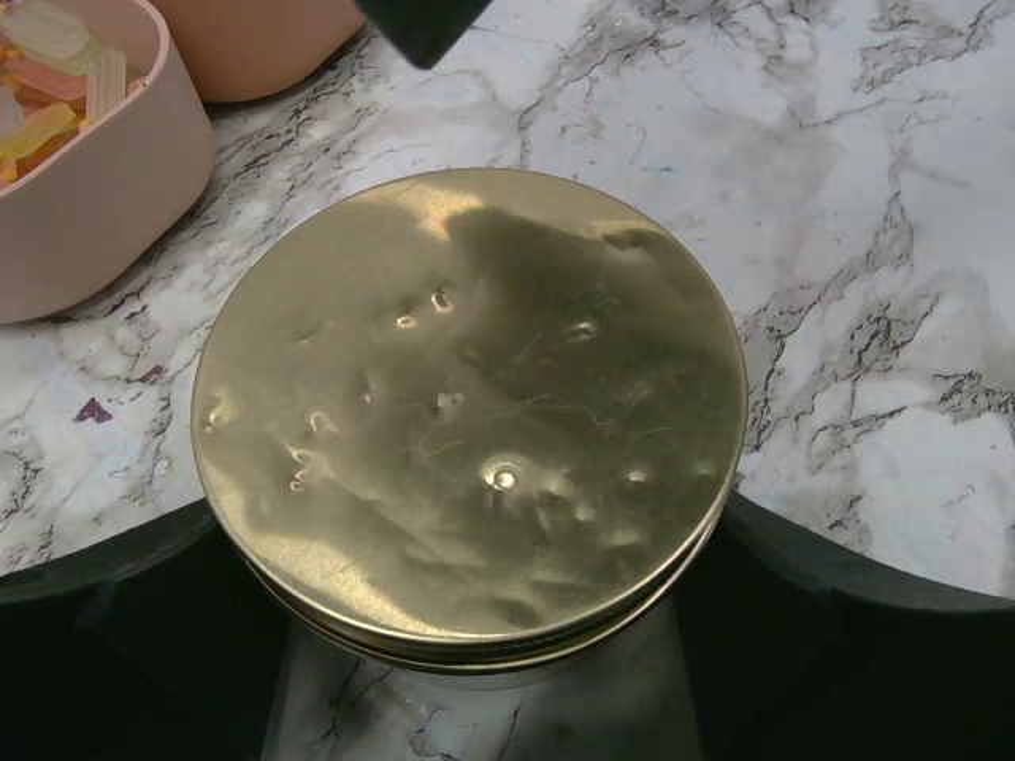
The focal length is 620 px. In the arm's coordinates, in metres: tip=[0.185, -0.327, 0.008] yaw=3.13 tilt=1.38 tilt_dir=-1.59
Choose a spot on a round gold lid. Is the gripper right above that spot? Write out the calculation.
Round gold lid: at (470, 395)
Where the gripper would land: (484, 466)
Error right in the image ≈ 0.000 m
Error up in the image ≈ -0.013 m (measured parallel to the ground, though from here the point appears above the landing spot)
Image right, in the arm's axes = (cos(yaw), sin(yaw)) = (cos(3.13), sin(3.13)) = (-1.000, 0.012)
Image up, in the arm's axes = (-sin(yaw), cos(yaw)) = (-0.012, -1.000)
Move = error right * image right + error up * image up = 0.000 * (-1.000, 0.012) + (-0.013) * (-0.012, -1.000) = (0.000, 0.013) m
Goal = tip + move = (0.185, -0.327) + (0.000, 0.013) = (0.185, -0.314) m
Distance to move = sqrt(0.000^2 + 0.013^2) = 0.013 m
Lined up (within 0.02 m)? 0.013 < 0.02, so yes
